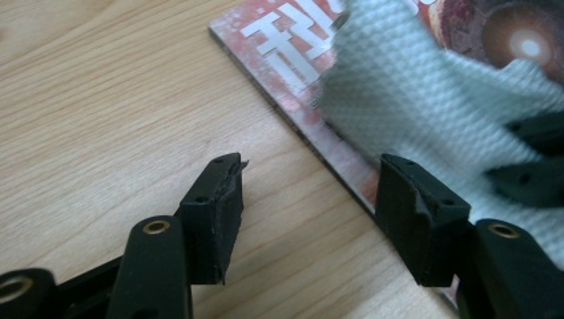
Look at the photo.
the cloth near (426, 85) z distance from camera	9.6 cm.
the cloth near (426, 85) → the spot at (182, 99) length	9.4 cm.
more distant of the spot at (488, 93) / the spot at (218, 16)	The spot at (218, 16).
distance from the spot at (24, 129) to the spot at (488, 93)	17.8 cm.
